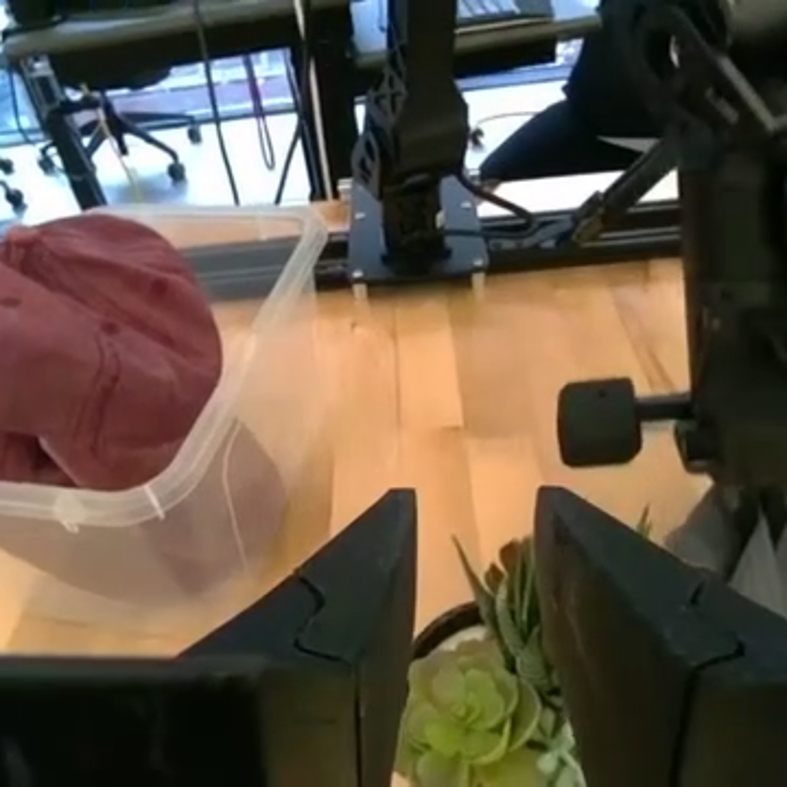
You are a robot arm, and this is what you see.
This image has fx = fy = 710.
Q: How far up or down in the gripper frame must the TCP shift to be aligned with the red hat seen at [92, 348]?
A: down 1.4 inches
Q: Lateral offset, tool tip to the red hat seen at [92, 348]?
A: left 6.4 inches
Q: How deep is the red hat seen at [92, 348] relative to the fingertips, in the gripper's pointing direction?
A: about 8.9 inches
